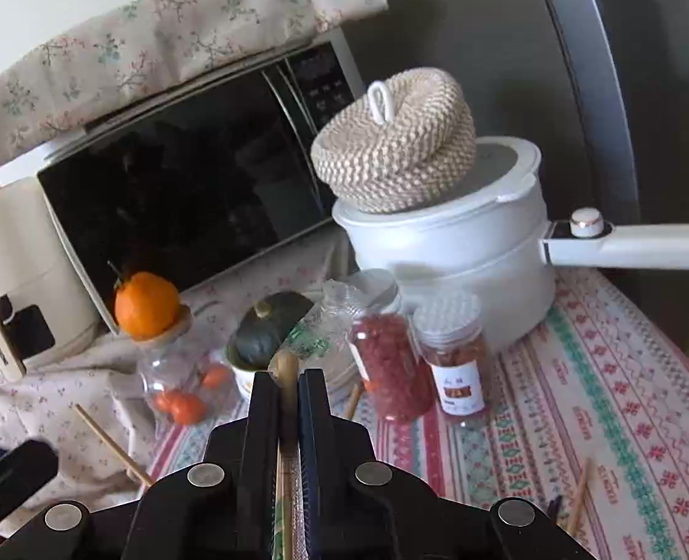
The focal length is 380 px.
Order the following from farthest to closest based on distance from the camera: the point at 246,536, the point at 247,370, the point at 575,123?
the point at 575,123 → the point at 247,370 → the point at 246,536

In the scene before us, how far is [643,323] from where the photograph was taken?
16.07 inches

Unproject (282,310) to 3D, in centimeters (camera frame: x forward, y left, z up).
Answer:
(49.0, 6.8, -3.4)

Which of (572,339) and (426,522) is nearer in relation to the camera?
(426,522)

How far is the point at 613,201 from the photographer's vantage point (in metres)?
0.513

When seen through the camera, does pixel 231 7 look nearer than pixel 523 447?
No

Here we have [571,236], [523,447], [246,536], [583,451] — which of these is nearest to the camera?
[246,536]

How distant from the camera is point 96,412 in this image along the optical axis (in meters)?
0.570

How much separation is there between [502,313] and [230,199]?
38.1 centimetres

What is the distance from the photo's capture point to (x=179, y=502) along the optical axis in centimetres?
6.6

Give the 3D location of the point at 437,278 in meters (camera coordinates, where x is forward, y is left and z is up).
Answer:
(0.417, -0.087, 0.001)

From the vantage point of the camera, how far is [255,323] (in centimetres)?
48.9

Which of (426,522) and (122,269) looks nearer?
(426,522)

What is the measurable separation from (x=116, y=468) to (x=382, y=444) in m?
0.468

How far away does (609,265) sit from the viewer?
15.37 inches

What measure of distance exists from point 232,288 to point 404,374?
1.106ft

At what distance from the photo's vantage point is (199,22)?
0.487 metres

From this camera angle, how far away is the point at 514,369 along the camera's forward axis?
17.31 inches

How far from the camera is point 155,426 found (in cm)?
55.0

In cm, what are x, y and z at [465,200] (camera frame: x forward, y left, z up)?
(38.9, -10.9, 7.0)

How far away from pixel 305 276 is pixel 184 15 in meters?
0.424

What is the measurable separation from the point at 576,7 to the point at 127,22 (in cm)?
54.6

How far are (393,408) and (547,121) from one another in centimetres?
42.6
